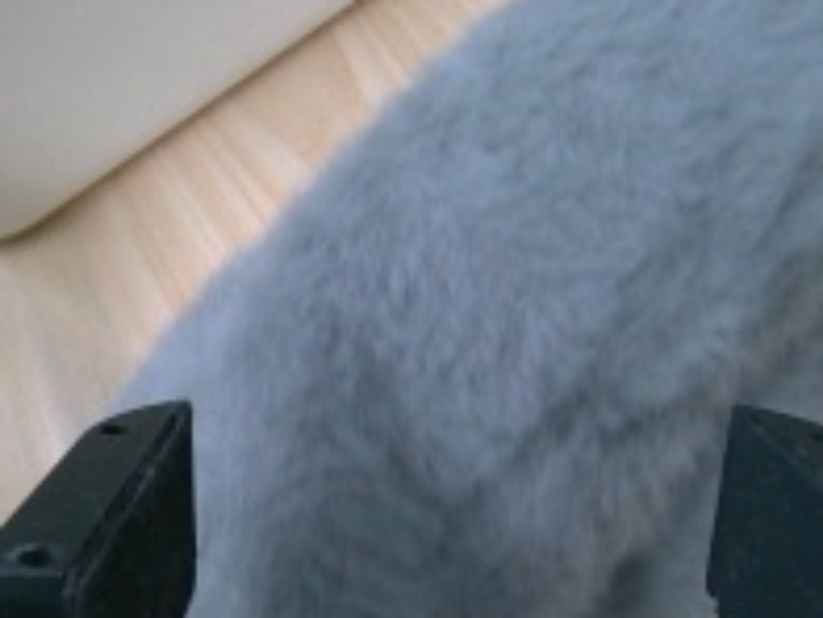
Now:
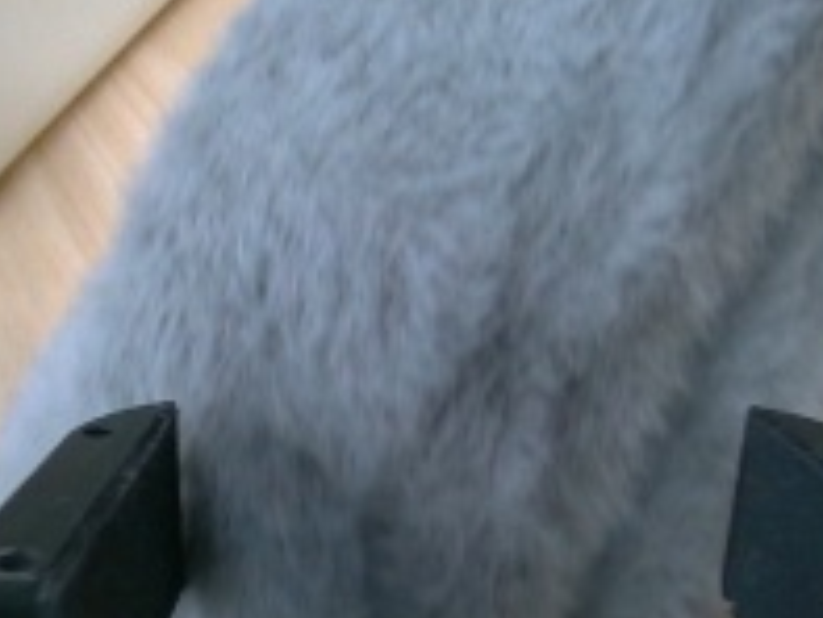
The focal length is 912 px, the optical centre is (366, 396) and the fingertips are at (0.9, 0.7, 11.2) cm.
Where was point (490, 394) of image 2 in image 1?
[562, 437]
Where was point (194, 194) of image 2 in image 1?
[358, 223]
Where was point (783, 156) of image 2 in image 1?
[815, 298]
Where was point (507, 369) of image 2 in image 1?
[582, 420]
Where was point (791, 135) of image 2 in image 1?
out of view
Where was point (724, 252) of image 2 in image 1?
[755, 363]
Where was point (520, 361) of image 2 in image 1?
[594, 414]
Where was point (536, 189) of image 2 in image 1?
[637, 288]
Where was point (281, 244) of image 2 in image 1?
[430, 284]
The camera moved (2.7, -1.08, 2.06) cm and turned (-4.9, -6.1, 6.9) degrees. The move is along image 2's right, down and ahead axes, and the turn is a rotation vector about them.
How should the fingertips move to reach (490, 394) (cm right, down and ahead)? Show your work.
In image 1: (562, 437)
Lens distortion: small
With the camera's turn undone = (562, 437) rotated by (4.9, 6.1, -6.9) degrees = (665, 329)
Parallax in x = 665 - 490 = 175 px
Pixels from centre = 665 - 366 = 299 px
Depth = (focal length * move right - pixels from centre * move ahead) / parallax = (912 * 2.7 - 299 * 2.06) / 175 = (2462.4 - 615.94) / 175 = 1846.46 / 175 = 10.6 cm
Right of the camera = (x - centre x) * depth / focal length = (490 - 366) * 10.6 / 912 = 1.4 cm
Down from the camera = (y - centre y) * depth / focal length = (394 - 396) * 10.6 / 912 = 0.0 cm
From the fingertips = (right, down, depth) - fingertips = (1.4, 0.0, 10.6) - (0.9, 0.7, 11.2) = (0.5, -0.7, -0.6) cm
Between the fingers? yes
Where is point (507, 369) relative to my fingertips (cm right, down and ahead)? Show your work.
In image 1: (582, 420)
Lens distortion: small
With the camera's turn undone = (582, 420) rotated by (4.9, 6.1, -6.9) degrees = (685, 309)
Parallax in x = 685 - 507 = 178 px
Pixels from centre = 685 - 366 = 319 px
Depth = (focal length * move right - pixels from centre * move ahead) / parallax = (912 * 2.7 - 319 * 2.06) / 178 = (2462.4 - 657.14) / 178 = 1805.26 / 178 = 10.1 cm
Right of the camera = (x - centre x) * depth / focal length = (507 - 366) * 10.1 / 912 = 1.6 cm
Down from the camera = (y - centre y) * depth / focal length = (369 - 396) * 10.1 / 912 = -0.3 cm
From the fingertips = (right, down, depth) - fingertips = (1.6, -0.3, 10.1) - (0.9, 0.7, 11.2) = (0.7, -1.0, -1.1) cm
Between the fingers? maybe
